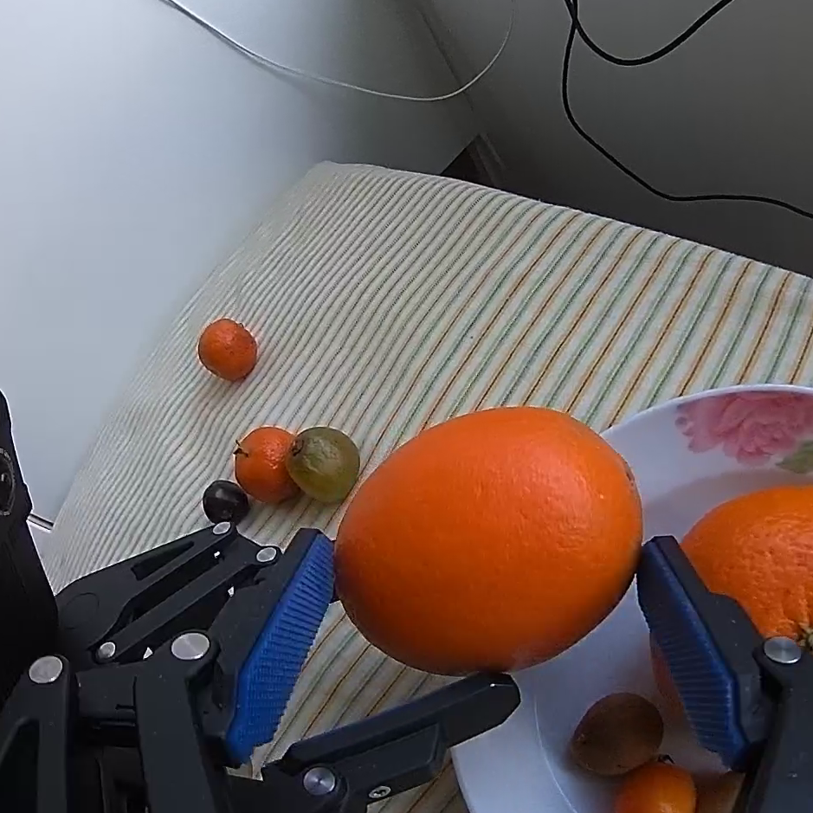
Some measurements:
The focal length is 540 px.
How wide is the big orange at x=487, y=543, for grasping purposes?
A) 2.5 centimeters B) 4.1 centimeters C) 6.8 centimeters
C) 6.8 centimeters
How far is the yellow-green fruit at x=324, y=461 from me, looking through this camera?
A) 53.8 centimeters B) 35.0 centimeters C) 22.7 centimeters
C) 22.7 centimeters
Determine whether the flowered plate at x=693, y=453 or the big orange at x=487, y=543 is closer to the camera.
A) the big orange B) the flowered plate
A) the big orange
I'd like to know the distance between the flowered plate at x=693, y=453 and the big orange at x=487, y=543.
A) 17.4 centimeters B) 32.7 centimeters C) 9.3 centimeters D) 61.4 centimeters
C) 9.3 centimeters
